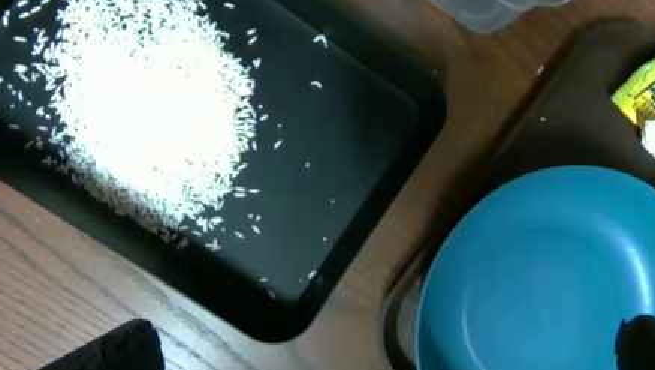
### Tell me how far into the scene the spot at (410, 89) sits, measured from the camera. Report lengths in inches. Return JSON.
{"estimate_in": 12.7}

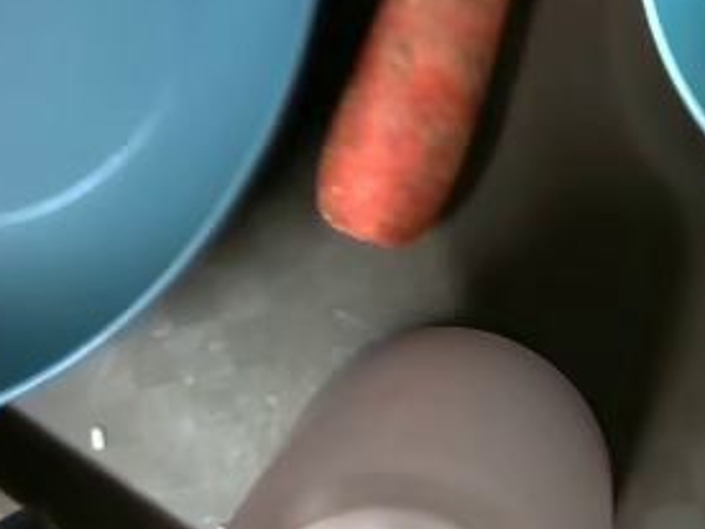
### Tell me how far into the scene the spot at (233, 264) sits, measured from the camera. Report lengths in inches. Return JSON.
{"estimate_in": 8.0}

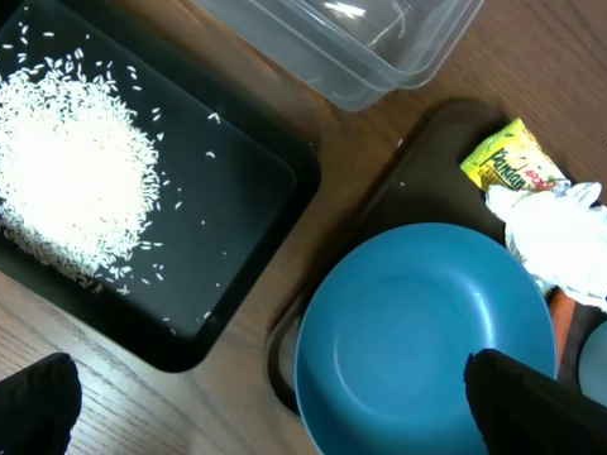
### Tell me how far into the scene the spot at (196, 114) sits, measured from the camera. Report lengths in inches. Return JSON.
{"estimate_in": 12.4}

